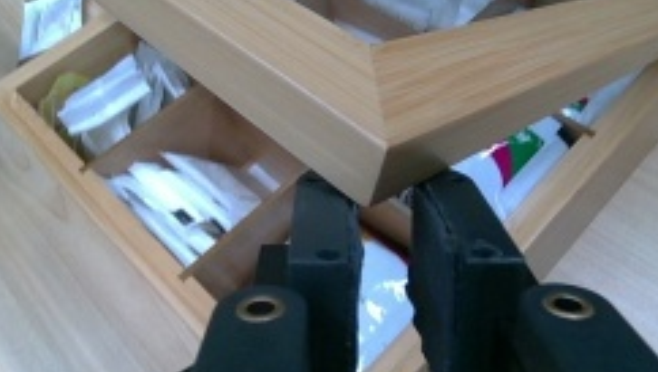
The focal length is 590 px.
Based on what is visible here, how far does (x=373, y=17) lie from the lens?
10.60 inches

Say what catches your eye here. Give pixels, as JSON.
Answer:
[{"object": "lid", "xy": [327, 74]}]

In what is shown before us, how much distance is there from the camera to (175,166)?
25.0cm

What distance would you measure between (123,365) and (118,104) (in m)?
0.117

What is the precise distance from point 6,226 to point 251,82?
0.271 m

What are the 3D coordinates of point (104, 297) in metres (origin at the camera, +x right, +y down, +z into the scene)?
(-0.109, 0.054, 0.289)

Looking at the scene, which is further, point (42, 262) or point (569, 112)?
point (42, 262)

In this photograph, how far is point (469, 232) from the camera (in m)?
0.080

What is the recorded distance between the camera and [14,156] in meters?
0.346

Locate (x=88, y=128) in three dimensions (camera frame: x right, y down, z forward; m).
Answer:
(-0.104, -0.025, 0.254)

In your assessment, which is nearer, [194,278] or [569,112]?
[194,278]

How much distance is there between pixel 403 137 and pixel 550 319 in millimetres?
33

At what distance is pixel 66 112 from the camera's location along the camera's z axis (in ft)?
0.838

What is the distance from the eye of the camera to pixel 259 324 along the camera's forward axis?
66 mm

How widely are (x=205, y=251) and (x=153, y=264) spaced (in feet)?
0.060

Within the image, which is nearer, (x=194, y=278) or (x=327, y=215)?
(x=327, y=215)

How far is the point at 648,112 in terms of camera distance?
0.741 ft

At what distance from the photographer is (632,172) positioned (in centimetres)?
28.9
